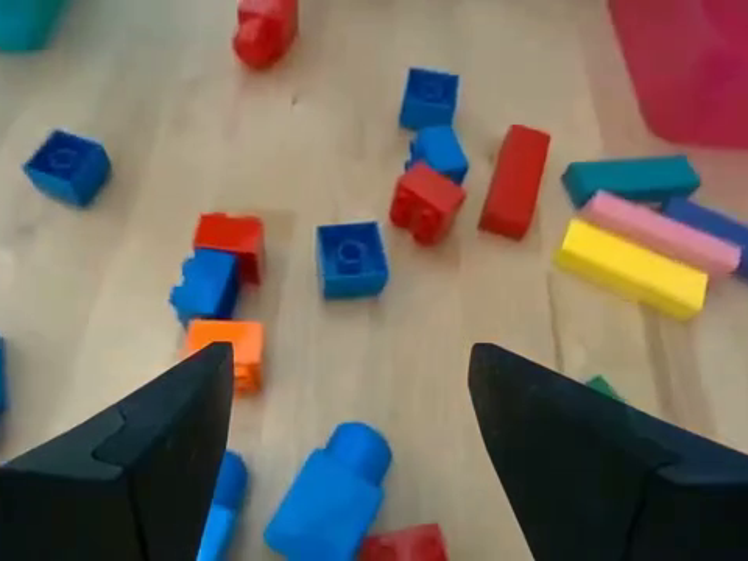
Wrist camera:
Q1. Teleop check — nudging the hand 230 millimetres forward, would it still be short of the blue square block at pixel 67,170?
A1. no

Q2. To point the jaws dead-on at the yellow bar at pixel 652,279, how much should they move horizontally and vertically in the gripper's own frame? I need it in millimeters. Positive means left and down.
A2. (-168, 30)

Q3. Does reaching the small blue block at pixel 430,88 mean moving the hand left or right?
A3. right

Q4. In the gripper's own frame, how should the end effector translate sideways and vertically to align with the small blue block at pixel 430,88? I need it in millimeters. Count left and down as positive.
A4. (-68, -64)

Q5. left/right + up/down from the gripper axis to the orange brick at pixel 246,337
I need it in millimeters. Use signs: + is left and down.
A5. (35, 40)

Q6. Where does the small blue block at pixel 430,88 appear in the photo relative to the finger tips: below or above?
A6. above

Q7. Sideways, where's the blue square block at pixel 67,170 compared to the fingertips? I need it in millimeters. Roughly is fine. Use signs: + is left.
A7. 141

